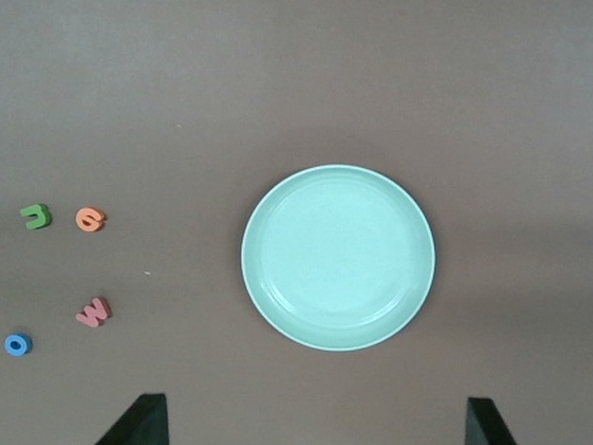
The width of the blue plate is 20 centimeters.
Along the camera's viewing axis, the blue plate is 54 centimeters out.
